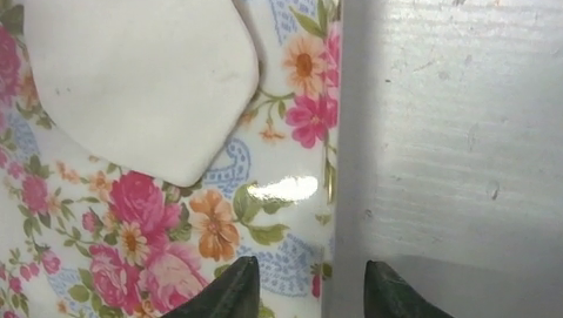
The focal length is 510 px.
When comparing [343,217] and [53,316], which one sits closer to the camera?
[343,217]

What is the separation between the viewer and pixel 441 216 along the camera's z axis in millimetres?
144

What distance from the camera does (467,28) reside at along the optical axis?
133mm

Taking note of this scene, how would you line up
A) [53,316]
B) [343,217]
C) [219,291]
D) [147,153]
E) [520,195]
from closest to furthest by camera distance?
[219,291], [520,195], [343,217], [147,153], [53,316]

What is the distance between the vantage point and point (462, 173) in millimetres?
139

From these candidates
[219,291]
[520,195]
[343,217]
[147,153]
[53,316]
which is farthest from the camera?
[53,316]

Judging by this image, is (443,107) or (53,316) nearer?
(443,107)

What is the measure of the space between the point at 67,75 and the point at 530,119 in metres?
0.158

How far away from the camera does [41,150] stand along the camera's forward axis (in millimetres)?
215

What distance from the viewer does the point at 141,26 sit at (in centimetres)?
17.6

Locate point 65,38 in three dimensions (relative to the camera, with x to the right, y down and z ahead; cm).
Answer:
(-7.7, -4.3, 19.2)

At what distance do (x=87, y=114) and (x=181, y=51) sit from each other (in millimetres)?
50

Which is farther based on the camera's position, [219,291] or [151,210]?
[151,210]

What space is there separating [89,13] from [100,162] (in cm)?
5.3

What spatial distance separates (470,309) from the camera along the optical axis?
14.4 centimetres

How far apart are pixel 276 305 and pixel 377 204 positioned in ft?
0.173

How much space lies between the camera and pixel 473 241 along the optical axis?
0.460ft

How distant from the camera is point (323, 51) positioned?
152 mm

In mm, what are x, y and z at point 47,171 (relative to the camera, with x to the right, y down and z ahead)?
(-95, 6, 216)

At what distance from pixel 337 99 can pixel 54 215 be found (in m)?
0.136

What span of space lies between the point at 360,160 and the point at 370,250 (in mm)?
29

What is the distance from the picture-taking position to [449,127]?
139 mm

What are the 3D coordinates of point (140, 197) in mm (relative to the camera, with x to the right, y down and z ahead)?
(-52, 15, 194)
